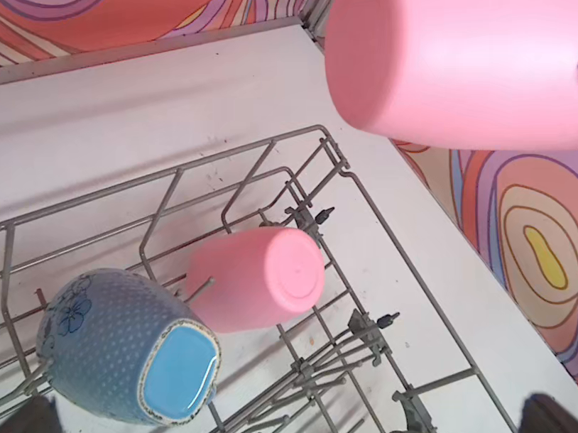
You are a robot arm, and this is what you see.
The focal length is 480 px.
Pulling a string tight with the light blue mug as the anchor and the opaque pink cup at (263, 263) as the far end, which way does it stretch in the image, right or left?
right
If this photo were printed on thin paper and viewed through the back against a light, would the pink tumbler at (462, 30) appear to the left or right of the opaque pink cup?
left
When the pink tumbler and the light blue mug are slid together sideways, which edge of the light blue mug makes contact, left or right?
right
